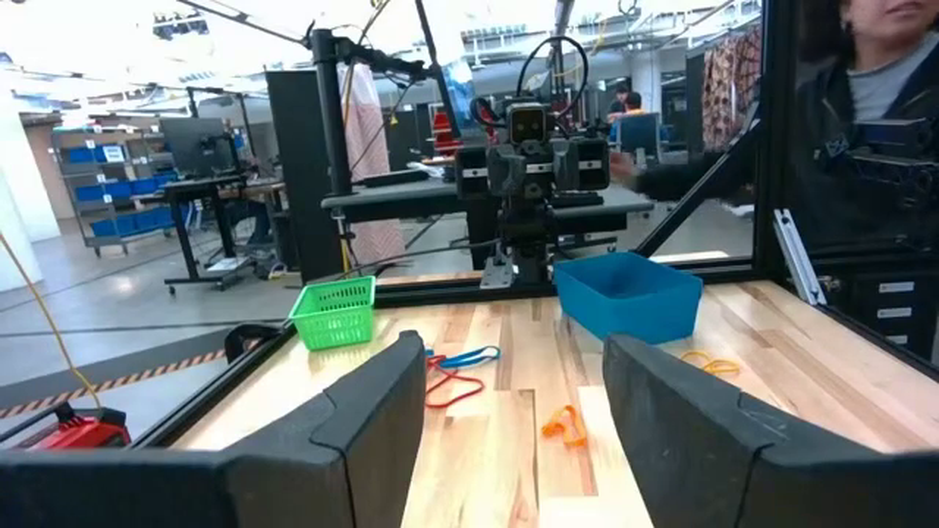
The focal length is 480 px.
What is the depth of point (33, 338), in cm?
344.6
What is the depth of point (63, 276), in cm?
501.8
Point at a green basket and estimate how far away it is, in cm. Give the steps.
Location: (330, 314)
Edge pixels: (291, 320), (371, 309)
Apparent span = √((371 - 291)² + (320 - 309)²) = 81 px
Physical span ≈ 10.5 cm
Depth = focal length · physical span / apparent span = 480 · 10.5 / 81 = 62.2 cm
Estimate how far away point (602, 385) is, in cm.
48.4
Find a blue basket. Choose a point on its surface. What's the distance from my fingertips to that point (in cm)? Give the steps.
Where the fingertips would meet: pixel (517, 351), depth ≈ 11.0 cm
Blue basket: pixel (656, 302), depth ≈ 52.9 cm
Forward = object depth - fingertip depth = 52.9 - 11.0 = 41.9 cm
Right of the fingertips ≈ 19.4 cm
Down from the fingertips ≈ 1.9 cm
Straight-line distance = √(forward² + right² + down²) = √(41.9² + 19.4² + 1.9²) = 46.2 cm
